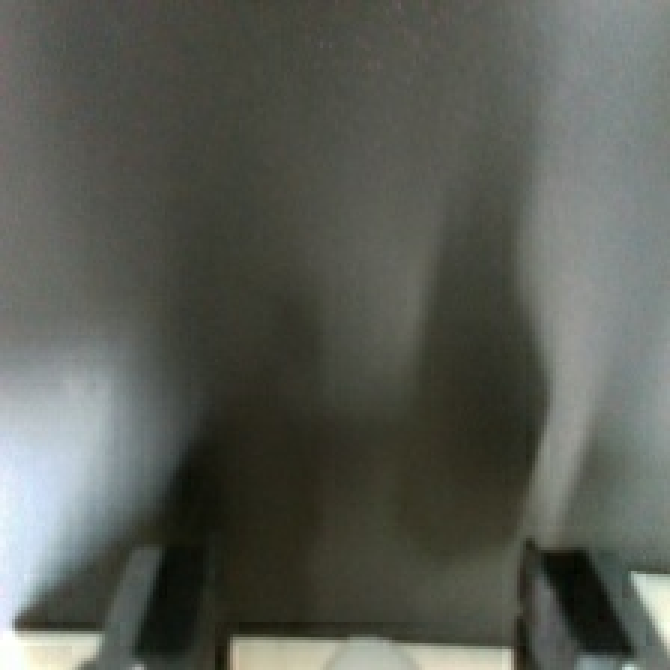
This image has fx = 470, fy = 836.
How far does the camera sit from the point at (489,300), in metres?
0.075 m

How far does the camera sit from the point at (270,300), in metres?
0.072 m

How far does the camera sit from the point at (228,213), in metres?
0.067 m

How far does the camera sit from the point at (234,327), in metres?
0.072 m

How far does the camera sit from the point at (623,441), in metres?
0.088 m

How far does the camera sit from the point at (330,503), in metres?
0.085 m

